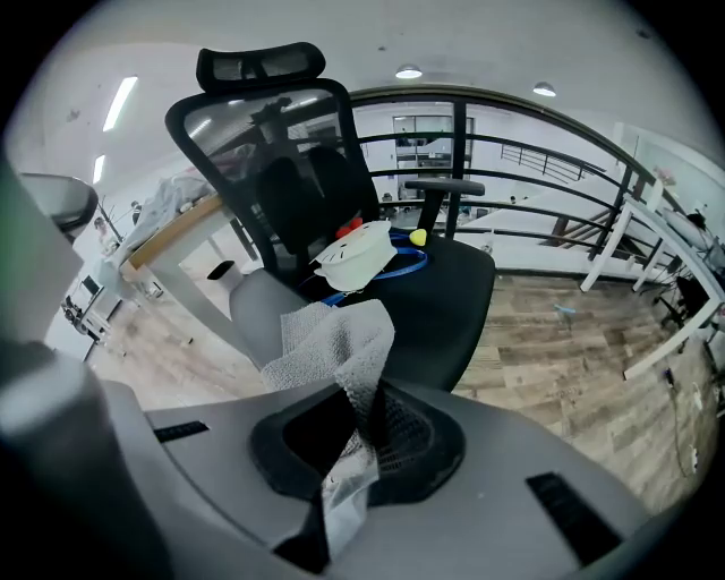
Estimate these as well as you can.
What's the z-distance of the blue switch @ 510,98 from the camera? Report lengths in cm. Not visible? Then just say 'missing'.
missing
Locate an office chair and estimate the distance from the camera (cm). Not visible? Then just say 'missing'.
446,289, 39.1 cm
